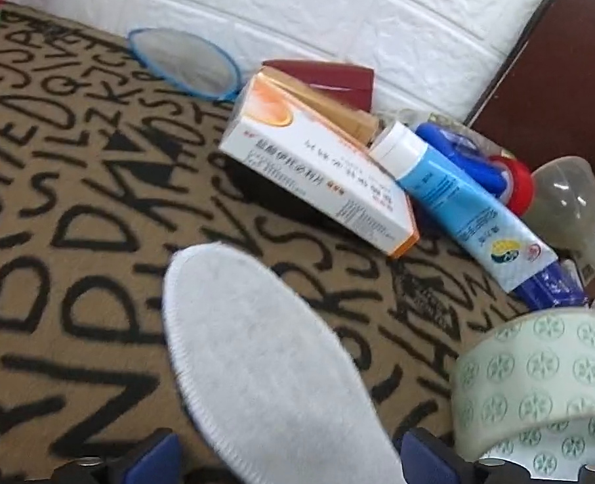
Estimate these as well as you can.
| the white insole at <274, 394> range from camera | 0.176 meters |
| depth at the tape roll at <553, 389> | 0.149 meters |
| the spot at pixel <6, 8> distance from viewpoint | 0.355 meters |
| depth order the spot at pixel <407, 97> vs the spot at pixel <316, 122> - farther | the spot at pixel <407, 97> |
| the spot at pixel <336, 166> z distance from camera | 0.249 meters |
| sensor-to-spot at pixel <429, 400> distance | 0.213 meters |
